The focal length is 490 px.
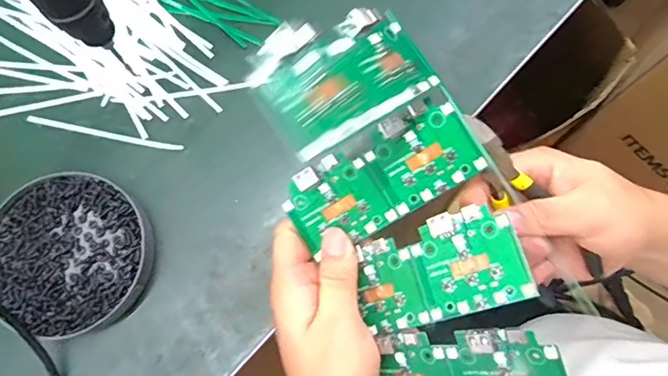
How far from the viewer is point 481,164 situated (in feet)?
0.93

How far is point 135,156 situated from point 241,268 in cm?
11.9

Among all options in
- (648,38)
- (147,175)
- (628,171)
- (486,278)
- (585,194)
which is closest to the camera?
(486,278)

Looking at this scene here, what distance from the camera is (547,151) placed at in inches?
12.51

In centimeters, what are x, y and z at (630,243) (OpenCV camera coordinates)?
(18.1, 3.4, 30.2)

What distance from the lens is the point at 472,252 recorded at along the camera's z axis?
0.877ft

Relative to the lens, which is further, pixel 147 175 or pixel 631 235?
pixel 147 175

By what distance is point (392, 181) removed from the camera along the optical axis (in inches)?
11.49

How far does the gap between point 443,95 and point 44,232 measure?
0.949 ft

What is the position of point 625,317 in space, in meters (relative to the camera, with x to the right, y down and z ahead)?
(0.278, 0.124, 0.472)

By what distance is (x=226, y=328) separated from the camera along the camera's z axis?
35.1 centimetres

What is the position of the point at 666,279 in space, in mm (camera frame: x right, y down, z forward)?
(238, 65, 354)

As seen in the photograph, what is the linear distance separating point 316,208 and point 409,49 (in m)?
0.11

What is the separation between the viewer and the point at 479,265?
0.868ft

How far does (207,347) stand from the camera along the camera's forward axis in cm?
34.2

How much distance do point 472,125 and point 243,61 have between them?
0.671 ft

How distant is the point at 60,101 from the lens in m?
0.39

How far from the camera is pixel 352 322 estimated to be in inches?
11.00

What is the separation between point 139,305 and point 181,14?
0.769 ft

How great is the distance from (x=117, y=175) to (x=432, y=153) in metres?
0.24

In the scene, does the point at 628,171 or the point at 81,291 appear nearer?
the point at 81,291

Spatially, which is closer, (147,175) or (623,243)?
(623,243)

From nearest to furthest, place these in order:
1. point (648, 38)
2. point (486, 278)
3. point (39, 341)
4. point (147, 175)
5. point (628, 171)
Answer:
point (486, 278) → point (39, 341) → point (147, 175) → point (628, 171) → point (648, 38)
